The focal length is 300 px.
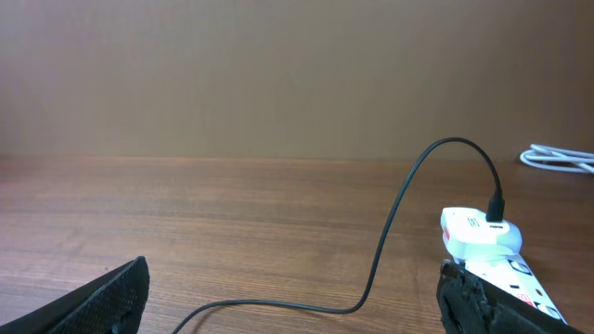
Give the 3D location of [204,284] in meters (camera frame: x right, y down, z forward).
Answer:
(-0.100, 0.132, 0.335)

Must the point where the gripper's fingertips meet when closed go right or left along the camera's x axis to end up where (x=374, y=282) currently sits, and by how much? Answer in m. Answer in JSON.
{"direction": "right", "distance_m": 0.087}

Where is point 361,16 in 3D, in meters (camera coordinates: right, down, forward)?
(0.113, -0.251, 0.502)

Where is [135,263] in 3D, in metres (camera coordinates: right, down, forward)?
(-0.047, 0.029, 0.089)

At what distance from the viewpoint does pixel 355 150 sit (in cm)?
60.6

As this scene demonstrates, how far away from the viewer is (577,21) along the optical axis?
0.454 metres

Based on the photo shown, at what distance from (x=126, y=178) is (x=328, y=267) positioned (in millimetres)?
467

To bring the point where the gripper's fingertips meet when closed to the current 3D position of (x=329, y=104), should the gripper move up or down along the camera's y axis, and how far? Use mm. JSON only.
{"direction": "up", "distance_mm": 152}

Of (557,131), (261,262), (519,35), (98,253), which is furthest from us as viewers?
(557,131)

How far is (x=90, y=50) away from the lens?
61.8 cm

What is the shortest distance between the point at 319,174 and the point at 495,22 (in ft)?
1.231

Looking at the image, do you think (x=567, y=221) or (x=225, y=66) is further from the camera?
(x=225, y=66)

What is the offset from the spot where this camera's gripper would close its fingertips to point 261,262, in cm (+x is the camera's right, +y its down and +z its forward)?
(-3.9, 8.1, 26.7)

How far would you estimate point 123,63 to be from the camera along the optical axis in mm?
617

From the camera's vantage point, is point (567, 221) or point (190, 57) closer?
point (567, 221)

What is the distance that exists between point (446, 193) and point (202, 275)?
379mm

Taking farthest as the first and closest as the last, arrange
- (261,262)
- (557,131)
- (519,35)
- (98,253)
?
(557,131), (519,35), (98,253), (261,262)

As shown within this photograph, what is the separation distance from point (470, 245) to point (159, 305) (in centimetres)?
32.6

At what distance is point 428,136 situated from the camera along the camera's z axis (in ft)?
1.867

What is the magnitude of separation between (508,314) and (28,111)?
96.2 cm

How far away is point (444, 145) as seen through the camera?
57.1 centimetres

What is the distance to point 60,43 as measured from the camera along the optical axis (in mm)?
623

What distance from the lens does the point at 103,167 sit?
665 mm

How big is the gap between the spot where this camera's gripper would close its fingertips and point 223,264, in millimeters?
292

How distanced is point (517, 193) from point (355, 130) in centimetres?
28.2

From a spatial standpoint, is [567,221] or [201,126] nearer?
[567,221]

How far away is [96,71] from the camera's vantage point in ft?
2.089
